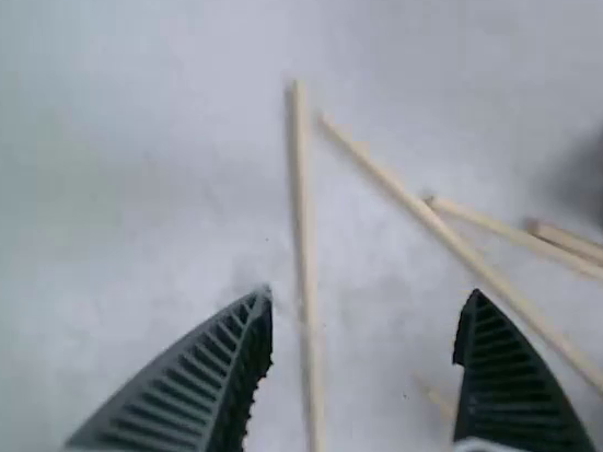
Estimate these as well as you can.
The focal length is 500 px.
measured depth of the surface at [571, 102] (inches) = 7
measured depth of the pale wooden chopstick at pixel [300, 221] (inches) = 7
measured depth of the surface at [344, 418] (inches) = 8
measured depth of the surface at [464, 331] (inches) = 4
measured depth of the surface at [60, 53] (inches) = 7
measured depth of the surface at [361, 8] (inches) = 7
